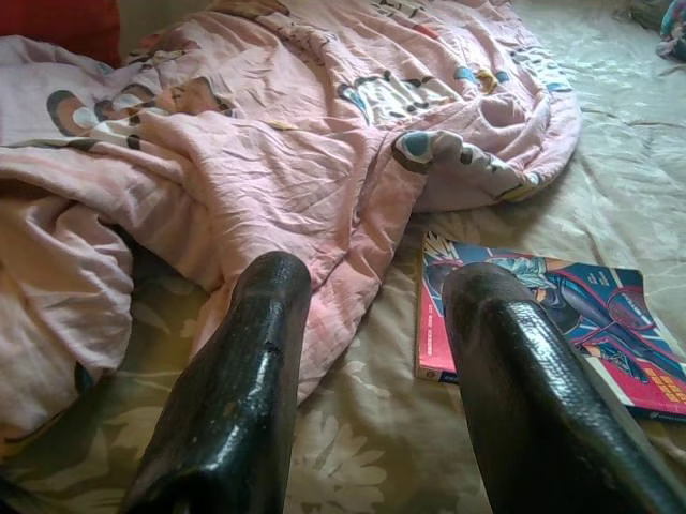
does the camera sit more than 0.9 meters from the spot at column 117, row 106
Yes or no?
No
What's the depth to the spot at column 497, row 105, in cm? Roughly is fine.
53 centimeters
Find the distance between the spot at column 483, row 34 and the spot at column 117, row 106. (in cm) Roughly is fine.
69 centimeters
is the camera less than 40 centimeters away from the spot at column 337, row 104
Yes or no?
No
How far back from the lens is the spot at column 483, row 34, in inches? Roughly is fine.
33 inches
